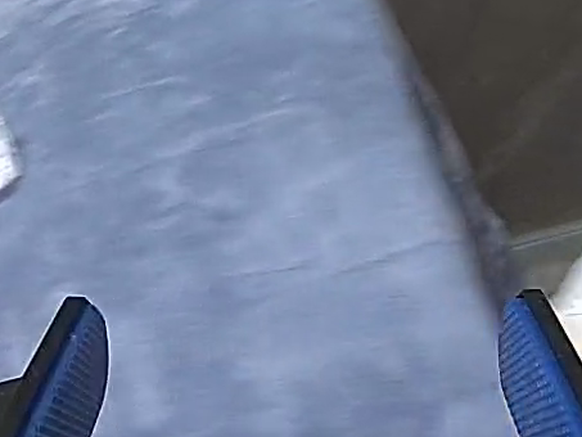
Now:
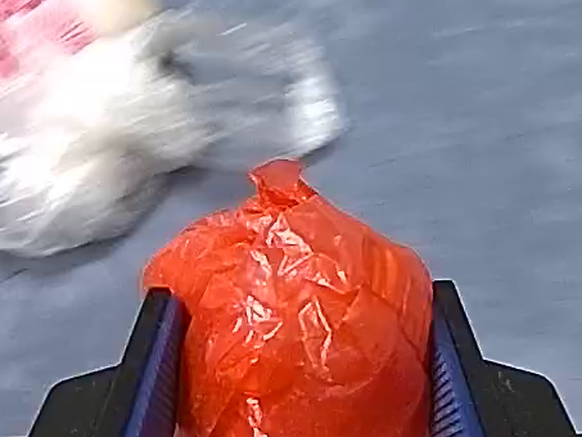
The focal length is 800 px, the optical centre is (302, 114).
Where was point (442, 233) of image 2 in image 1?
[70, 247]
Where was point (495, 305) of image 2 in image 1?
[98, 292]
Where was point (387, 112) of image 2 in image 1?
[54, 160]
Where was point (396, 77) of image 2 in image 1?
[66, 133]
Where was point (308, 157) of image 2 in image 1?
out of view
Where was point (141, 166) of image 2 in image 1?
out of view
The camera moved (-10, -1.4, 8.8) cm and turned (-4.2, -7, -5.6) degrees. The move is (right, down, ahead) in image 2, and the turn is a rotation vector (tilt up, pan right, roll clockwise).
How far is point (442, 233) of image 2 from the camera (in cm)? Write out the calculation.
Match in image 1: (70, 247)
Lens distortion: too large to triangulate
Depth: about 23.7 cm
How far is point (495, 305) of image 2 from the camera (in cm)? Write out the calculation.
Match in image 1: (98, 292)
Lens distortion: too large to triangulate
Depth: about 21.5 cm
